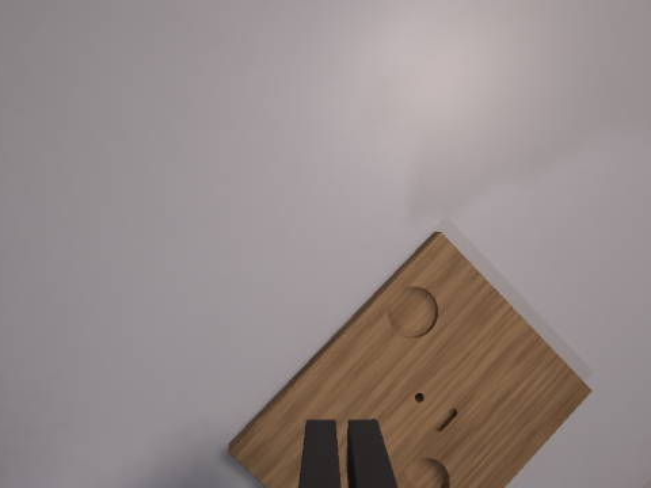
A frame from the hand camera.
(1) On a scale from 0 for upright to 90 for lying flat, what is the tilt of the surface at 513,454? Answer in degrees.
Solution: 90°
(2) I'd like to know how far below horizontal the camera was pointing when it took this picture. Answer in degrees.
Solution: 82°
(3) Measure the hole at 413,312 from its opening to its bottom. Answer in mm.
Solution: 4 millimeters
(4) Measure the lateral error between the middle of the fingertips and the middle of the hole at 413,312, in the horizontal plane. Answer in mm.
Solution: 55 millimeters
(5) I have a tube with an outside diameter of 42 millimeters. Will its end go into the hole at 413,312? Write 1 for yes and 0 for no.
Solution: 0
